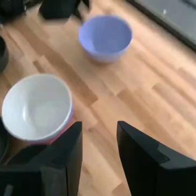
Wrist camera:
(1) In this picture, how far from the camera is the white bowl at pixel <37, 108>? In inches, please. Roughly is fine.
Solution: Approx. 18 inches.
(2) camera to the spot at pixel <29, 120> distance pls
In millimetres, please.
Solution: Approx. 427 millimetres.
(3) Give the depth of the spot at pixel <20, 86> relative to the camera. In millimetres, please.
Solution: Approx. 411 millimetres.
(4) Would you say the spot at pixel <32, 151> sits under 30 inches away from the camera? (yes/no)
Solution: Yes.
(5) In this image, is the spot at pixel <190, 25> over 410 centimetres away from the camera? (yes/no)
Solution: No.
